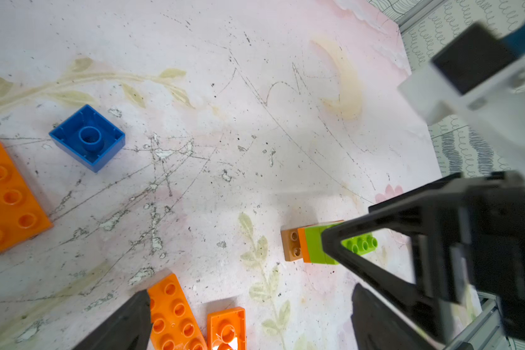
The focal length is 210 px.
Q1. How far apart are the jaw tips and the studs-up orange brick at (2, 215)? No need to be exact.
A1. 6 inches.

Q2. How big is the sideways gap from the hand to the blue square, and which way? No need to be exact.
A2. 5 inches to the left.

Q3. In the robot's wrist image, does the tool tip move up or down to aim at the blue square?
A3. Up.

Q4. How far is it, along the gripper's heading, from the fingertips to the blue square? No need to be exact.
A4. 4 inches.

